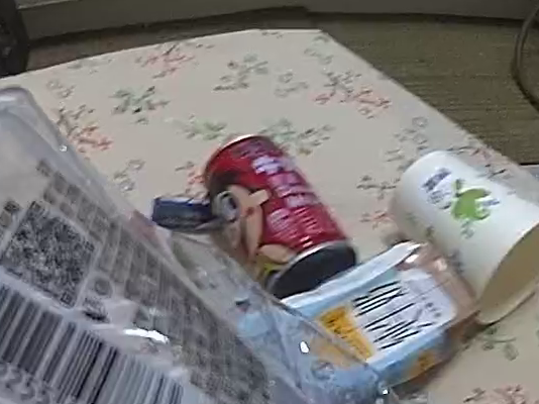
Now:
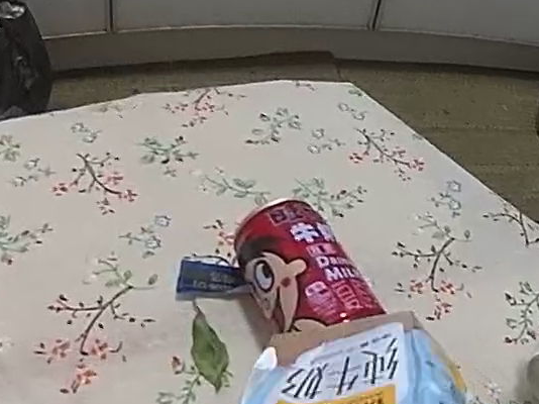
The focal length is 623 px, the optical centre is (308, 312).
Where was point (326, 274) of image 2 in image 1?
[288, 201]
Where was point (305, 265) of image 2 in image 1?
[268, 194]
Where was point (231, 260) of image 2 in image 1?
[201, 197]
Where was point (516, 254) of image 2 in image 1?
hidden
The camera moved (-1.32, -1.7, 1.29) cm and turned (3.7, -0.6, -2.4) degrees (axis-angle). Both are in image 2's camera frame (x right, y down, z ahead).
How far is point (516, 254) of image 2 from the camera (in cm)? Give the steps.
Match in image 1: hidden, so can't triangulate
Depth by eye ≈ 39.1 cm
